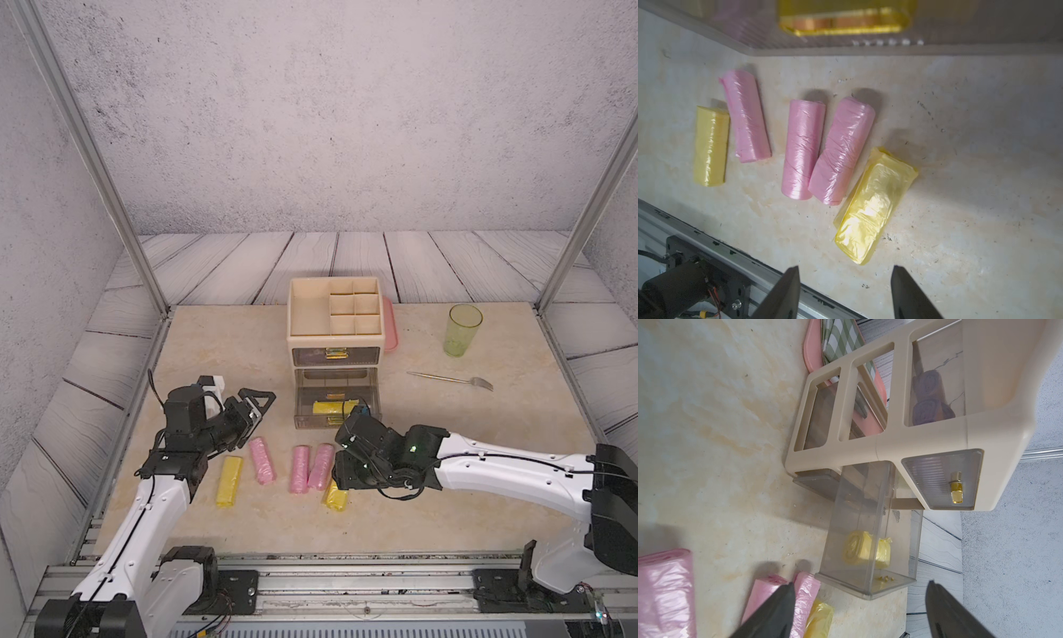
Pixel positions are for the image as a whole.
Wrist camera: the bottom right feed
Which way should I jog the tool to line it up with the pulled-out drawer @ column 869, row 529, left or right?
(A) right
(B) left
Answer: A
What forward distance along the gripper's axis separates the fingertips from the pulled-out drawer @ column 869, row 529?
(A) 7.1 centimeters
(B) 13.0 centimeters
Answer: A
